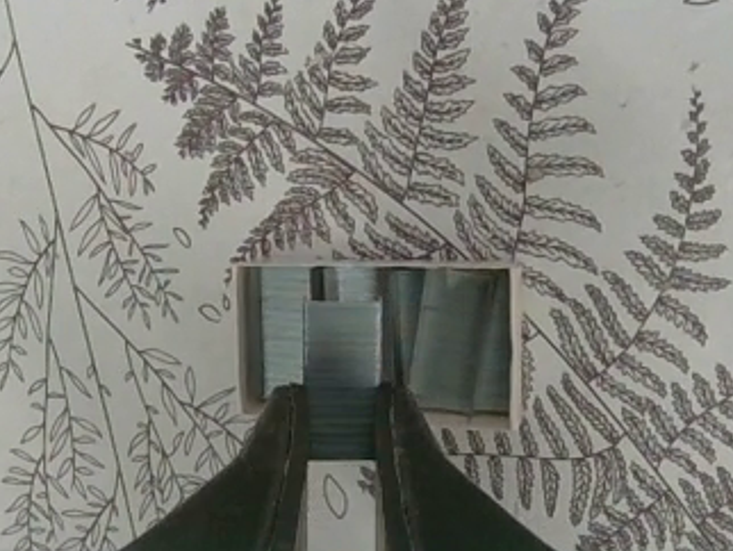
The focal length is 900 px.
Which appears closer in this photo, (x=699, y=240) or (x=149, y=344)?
(x=699, y=240)

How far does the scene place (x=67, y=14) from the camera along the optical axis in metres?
0.188

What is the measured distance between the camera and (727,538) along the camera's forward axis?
16.6cm

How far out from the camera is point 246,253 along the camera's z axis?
18.4 centimetres

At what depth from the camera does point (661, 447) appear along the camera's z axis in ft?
0.548

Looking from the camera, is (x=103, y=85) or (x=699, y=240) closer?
(x=699, y=240)

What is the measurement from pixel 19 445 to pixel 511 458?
0.112 m

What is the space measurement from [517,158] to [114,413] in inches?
4.05

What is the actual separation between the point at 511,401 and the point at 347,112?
6.4cm

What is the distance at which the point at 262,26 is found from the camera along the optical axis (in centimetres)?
17.7

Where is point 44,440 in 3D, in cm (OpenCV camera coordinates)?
(-7.4, 3.8, 20.2)

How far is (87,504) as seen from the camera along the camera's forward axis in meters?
0.201

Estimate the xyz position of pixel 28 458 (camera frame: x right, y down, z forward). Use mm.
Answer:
(-78, 42, 204)

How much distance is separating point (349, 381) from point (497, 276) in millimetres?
38

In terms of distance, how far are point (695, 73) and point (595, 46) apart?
1.8 centimetres

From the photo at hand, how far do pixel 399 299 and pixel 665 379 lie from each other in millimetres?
51

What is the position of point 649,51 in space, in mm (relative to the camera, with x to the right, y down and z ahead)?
(50, -40, 160)

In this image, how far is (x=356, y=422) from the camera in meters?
0.144

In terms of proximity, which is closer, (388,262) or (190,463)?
(388,262)

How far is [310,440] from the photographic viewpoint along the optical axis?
133mm

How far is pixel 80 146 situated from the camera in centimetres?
19.1
